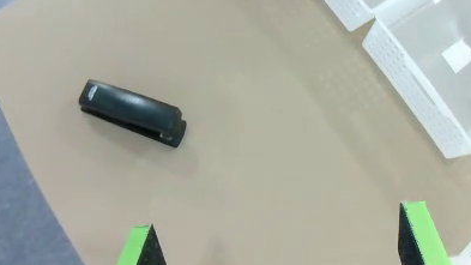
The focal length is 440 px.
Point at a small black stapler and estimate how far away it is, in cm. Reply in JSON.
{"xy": [144, 115], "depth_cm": 43.3}
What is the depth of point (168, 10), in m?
0.536
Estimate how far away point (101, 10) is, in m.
0.523
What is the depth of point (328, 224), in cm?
48.3
